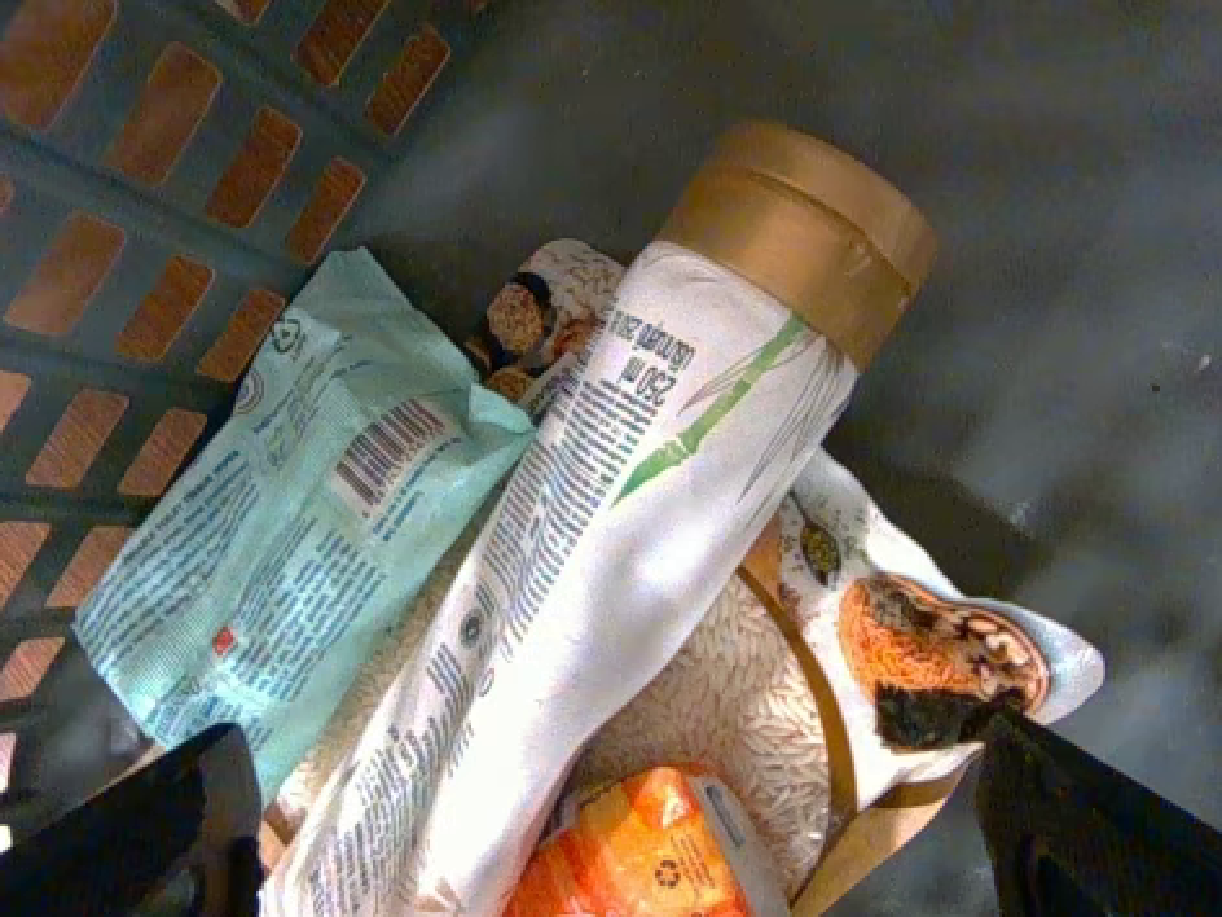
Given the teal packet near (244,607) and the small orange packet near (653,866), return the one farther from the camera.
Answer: the teal packet
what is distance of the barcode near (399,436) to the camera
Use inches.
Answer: about 6.9in
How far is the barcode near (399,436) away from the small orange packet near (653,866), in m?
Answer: about 0.097m
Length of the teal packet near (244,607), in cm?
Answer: about 11.1cm
